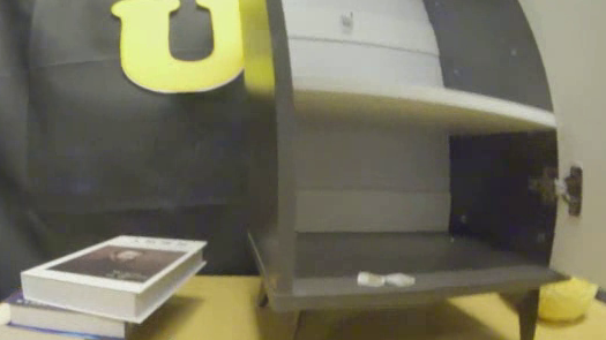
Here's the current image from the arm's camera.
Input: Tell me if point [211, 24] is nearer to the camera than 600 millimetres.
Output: no
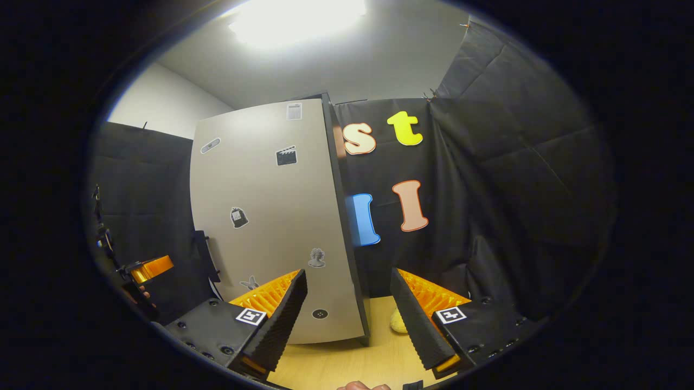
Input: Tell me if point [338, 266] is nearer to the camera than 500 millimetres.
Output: yes
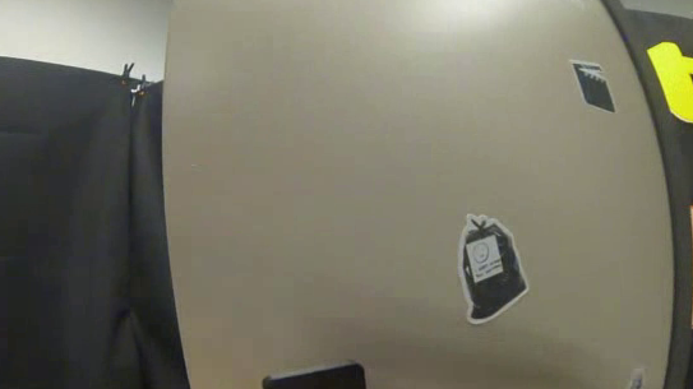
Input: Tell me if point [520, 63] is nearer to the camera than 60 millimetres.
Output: no
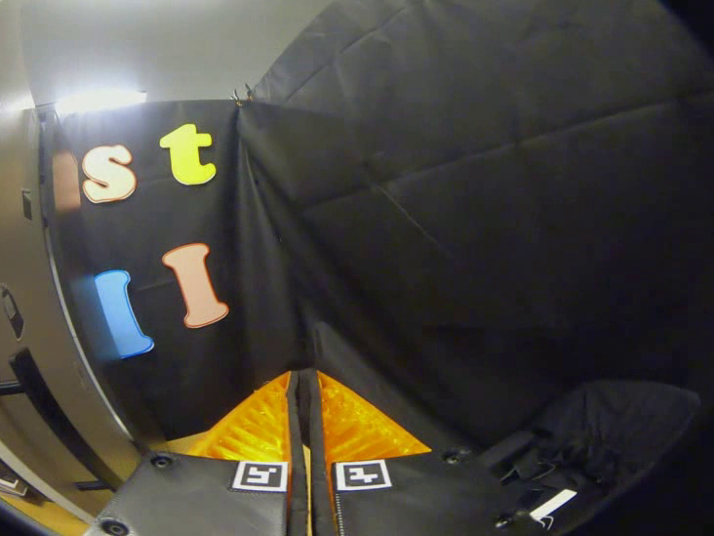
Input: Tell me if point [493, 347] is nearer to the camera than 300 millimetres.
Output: no
